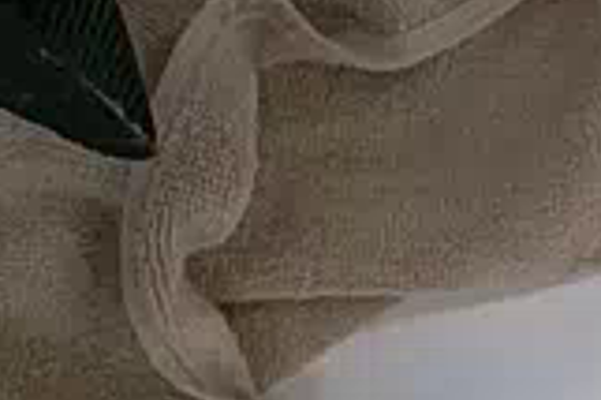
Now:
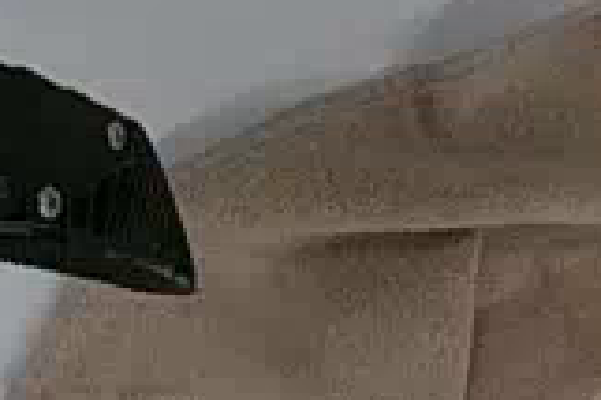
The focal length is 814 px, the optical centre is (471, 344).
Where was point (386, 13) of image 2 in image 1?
out of view
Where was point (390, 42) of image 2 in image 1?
out of view
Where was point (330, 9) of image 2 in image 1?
out of view
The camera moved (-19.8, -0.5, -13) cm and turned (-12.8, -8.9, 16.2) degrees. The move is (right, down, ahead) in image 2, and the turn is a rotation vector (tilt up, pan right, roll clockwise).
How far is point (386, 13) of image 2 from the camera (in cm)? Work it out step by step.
Same point in image 1: out of view, so can't triangulate
Depth ~ 28.9 cm
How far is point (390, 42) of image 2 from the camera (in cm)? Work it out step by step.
Same point in image 1: out of view, so can't triangulate
Depth ~ 29.4 cm
